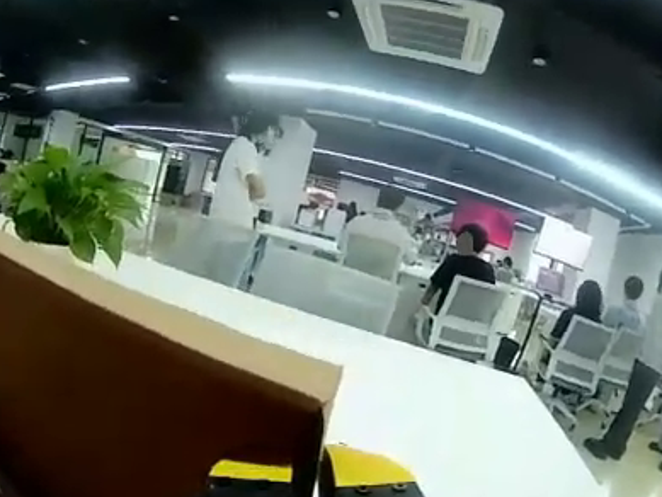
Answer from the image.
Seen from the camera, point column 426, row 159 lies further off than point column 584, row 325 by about 7.9 feet.
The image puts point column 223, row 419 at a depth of 0.3 feet.
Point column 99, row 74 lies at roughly 11.8 feet from the camera.
